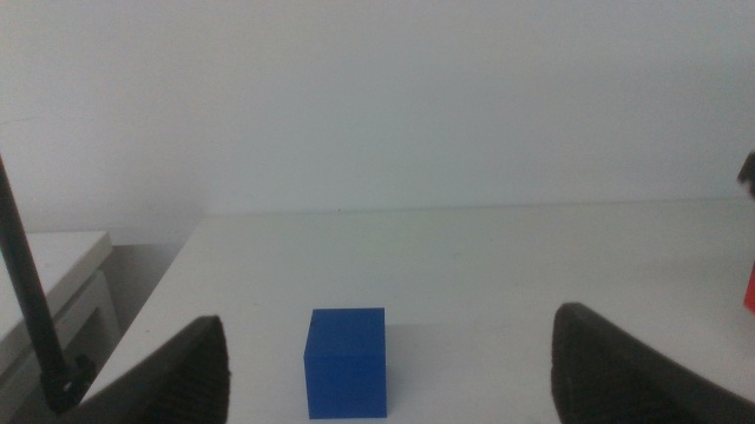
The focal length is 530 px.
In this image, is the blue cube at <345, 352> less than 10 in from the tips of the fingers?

Yep.

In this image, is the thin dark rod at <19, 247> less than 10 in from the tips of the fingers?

Nope.

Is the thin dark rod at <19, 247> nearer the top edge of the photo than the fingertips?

Yep.

